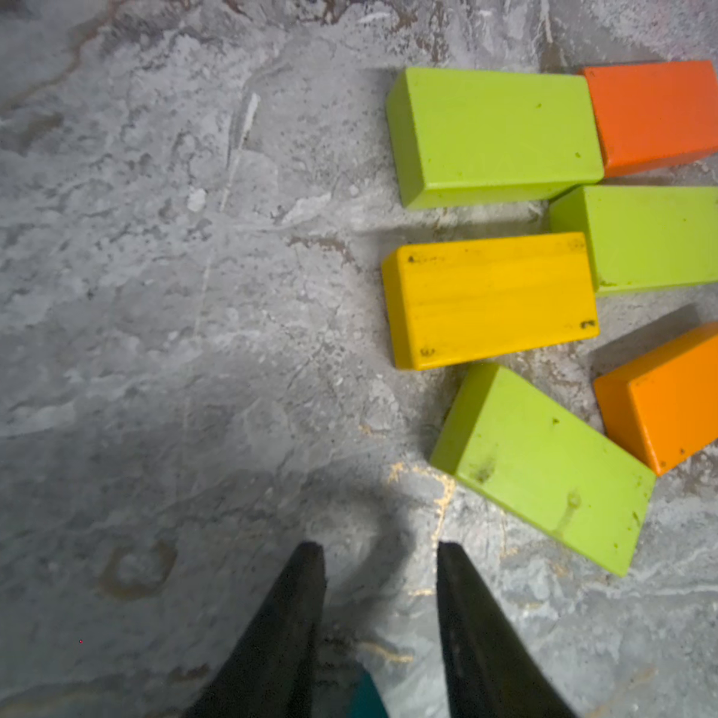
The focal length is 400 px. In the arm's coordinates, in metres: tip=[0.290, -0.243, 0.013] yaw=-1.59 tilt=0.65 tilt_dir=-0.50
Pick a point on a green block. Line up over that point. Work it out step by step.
Green block: at (518, 450)
Spot straight below the gripper: (373, 557)
Offset right in the picture ≈ 0.033 m
Offset up in the picture ≈ 0.026 m
Picture right, in the arm's axes = (cos(yaw), sin(yaw)) = (cos(-1.59), sin(-1.59)) = (-0.019, -1.000)
Picture up, in the arm's axes = (-sin(yaw), cos(yaw)) = (1.000, -0.019)
Move = offset right · picture right + offset up · picture up = 0.033 · (-0.019, -1.000) + 0.026 · (1.000, -0.019) = (0.025, -0.033) m
Target = tip + move = (0.290, -0.243) + (0.025, -0.033) = (0.315, -0.276) m
Length of the move = √(0.025² + (-0.033)²) = 0.041 m
Lined up to begin with (within 0.02 m)? 0.041 ≥ 0.02, so no
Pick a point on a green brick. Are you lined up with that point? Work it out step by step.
Green brick: at (658, 230)
Spot straight below the gripper: (373, 557)
Offset right in the picture ≈ 0.083 m
Offset up in the picture ≈ 0.083 m
Picture right, in the arm's axes = (cos(yaw), sin(yaw)) = (cos(-1.59), sin(-1.59)) = (-0.019, -1.000)
Picture up, in the arm's axes = (-sin(yaw), cos(yaw)) = (1.000, -0.019)
Move = offset right · picture right + offset up · picture up = 0.083 · (-0.019, -1.000) + 0.083 · (1.000, -0.019) = (0.081, -0.085) m
Target = tip + move = (0.290, -0.243) + (0.081, -0.085) = (0.371, -0.328) m
Length of the move = √(0.081² + (-0.085)²) = 0.117 m
Lined up (within 0.02 m)? 0.117 ≥ 0.02, so no
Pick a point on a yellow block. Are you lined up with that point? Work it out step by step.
Yellow block: at (486, 297)
Spot straight below the gripper: (373, 557)
Offset right in the picture ≈ 0.025 m
Offset up in the picture ≈ 0.060 m
Picture right, in the arm's axes = (cos(yaw), sin(yaw)) = (cos(-1.59), sin(-1.59)) = (-0.019, -1.000)
Picture up, in the arm's axes = (-sin(yaw), cos(yaw)) = (1.000, -0.019)
Move = offset right · picture right + offset up · picture up = 0.025 · (-0.019, -1.000) + 0.060 · (1.000, -0.019) = (0.060, -0.026) m
Target = tip + move = (0.290, -0.243) + (0.060, -0.026) = (0.350, -0.269) m
Length of the move = √(0.060² + (-0.026)²) = 0.065 m
Lined up (within 0.02 m)? 0.065 ≥ 0.02, so no
